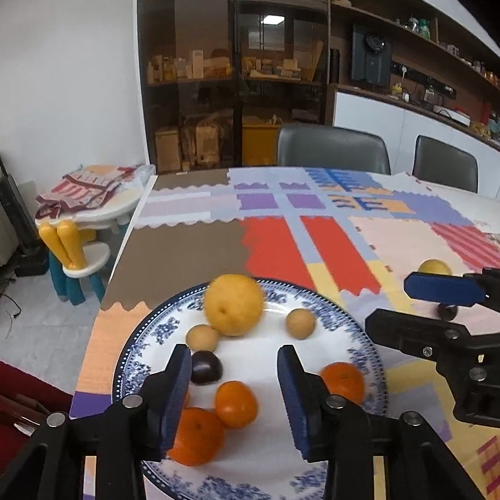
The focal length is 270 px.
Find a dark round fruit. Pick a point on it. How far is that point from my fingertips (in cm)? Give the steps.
Where the fingertips would meet: at (233, 354), depth ≈ 13.1 cm
Dark round fruit: at (206, 367), depth ≈ 18.2 cm
Ahead = object depth − fingertip depth = 18.2 − 13.1 = 5.1 cm
Right of the fingertips ≈ -2.0 cm
Down from the fingertips ≈ 2.4 cm
Total distance = √(ahead² + right² + down²) = √(5.1² + (-2.0)² + 2.4²) = 6.0 cm
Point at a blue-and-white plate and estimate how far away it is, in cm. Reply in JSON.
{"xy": [295, 466], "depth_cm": 14.3}
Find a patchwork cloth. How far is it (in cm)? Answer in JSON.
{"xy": [280, 246], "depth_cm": 33.6}
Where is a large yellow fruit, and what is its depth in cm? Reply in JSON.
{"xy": [234, 304], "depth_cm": 19.1}
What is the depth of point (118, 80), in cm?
100.5
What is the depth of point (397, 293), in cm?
26.9
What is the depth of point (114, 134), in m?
1.214
